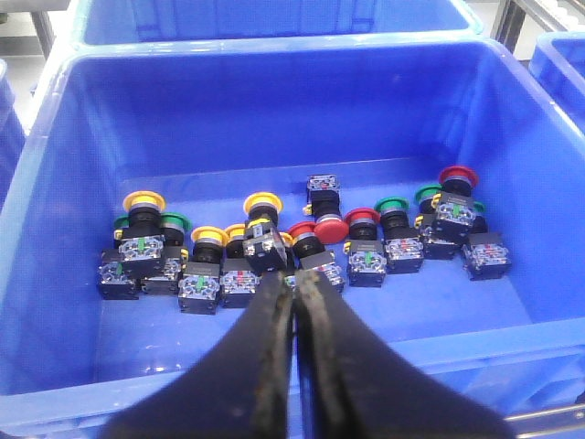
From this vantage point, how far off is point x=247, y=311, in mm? It's 100 millimetres away.
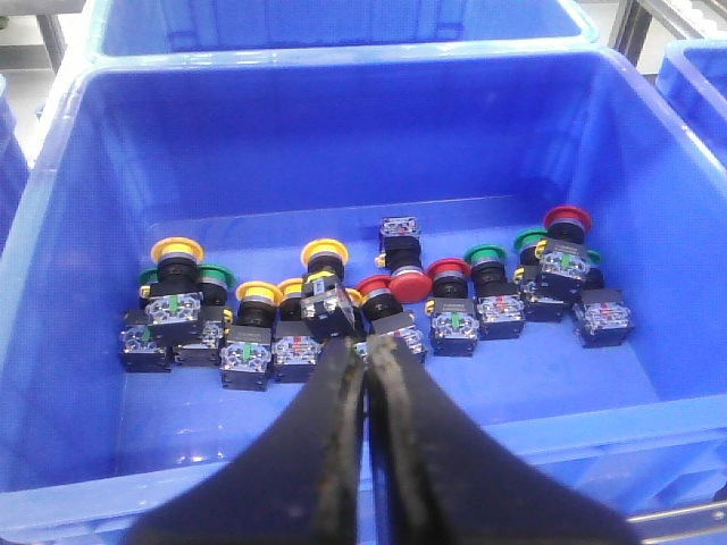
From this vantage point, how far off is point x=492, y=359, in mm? It's 448 millimetres away.
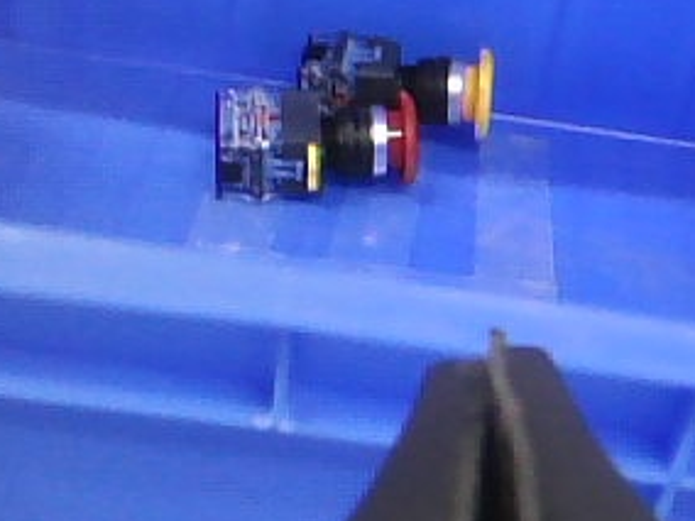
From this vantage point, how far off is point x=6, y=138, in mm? It's 488 millimetres away.
